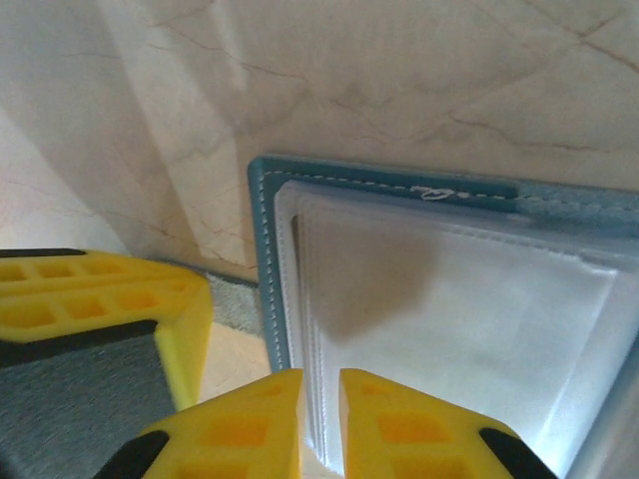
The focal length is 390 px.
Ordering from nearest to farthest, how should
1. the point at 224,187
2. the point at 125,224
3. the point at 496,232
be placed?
1. the point at 496,232
2. the point at 224,187
3. the point at 125,224

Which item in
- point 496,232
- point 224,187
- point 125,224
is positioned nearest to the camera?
point 496,232

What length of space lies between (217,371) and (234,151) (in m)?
0.094

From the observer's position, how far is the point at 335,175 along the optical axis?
8.3 centimetres

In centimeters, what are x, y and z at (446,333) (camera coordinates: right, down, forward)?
(2.7, 1.9, 7.9)

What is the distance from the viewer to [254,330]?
0.129m

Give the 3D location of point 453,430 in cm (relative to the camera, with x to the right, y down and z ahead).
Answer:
(2.3, 3.1, 6.3)

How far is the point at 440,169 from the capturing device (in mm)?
77

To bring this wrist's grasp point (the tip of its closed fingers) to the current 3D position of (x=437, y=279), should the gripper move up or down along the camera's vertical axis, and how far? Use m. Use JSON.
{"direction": "up", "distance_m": 0.028}

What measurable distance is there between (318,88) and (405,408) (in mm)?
64

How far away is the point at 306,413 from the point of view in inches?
4.69

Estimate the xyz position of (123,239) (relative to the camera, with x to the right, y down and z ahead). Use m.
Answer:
(-0.068, -0.001, 0.138)

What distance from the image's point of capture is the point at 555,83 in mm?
62

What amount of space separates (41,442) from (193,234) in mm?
63

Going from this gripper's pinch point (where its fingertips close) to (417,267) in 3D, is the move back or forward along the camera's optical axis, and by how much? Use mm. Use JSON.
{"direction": "back", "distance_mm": 17}

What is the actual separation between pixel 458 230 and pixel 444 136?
1.8cm

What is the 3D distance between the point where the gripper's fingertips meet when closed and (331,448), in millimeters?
38

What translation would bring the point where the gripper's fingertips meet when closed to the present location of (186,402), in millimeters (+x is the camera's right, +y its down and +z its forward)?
(-35, 7, 8)

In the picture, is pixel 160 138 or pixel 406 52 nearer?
pixel 406 52

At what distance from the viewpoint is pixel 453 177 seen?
74mm

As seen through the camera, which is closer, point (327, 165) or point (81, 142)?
point (327, 165)

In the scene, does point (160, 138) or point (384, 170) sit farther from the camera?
point (160, 138)

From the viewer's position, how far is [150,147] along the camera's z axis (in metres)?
0.110

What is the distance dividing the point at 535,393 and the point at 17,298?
0.111m

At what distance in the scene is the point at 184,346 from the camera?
98mm

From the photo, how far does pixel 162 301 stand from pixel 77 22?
7.5 centimetres

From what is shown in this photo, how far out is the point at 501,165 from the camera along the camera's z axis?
0.234 feet
